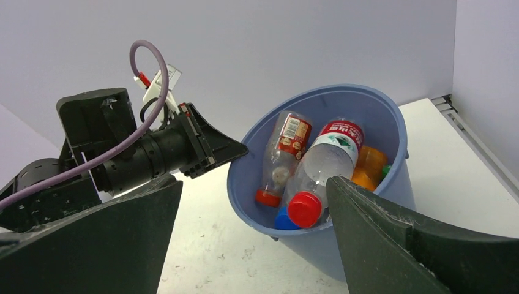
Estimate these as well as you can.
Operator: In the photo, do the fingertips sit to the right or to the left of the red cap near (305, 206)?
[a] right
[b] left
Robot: [b] left
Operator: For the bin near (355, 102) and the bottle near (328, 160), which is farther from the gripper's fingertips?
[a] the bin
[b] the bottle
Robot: [a] the bin
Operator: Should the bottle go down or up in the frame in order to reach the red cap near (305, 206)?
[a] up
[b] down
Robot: [b] down
